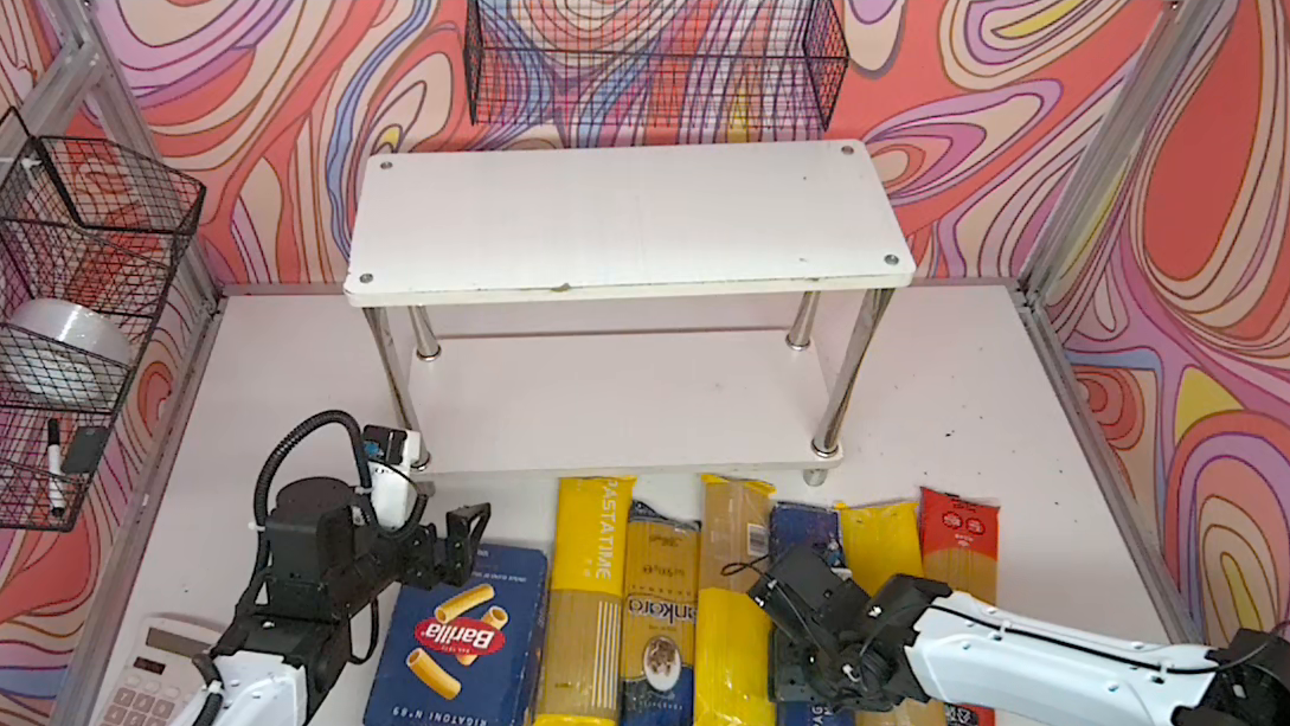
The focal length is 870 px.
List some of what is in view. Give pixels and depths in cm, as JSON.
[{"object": "yellow Pastatime spaghetti bag", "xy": [584, 625], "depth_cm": 89.2}]
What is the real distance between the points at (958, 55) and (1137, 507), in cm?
59.6
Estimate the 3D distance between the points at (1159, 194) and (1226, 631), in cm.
51.0
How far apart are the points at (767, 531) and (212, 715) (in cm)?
61.4
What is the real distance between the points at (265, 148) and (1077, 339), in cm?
111.8
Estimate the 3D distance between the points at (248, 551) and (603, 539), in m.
0.40
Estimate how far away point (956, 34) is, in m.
1.01
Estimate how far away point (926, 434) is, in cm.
107.8
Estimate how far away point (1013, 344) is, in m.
1.21
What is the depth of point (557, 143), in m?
1.11
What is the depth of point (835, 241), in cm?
79.0
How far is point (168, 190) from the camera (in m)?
0.87
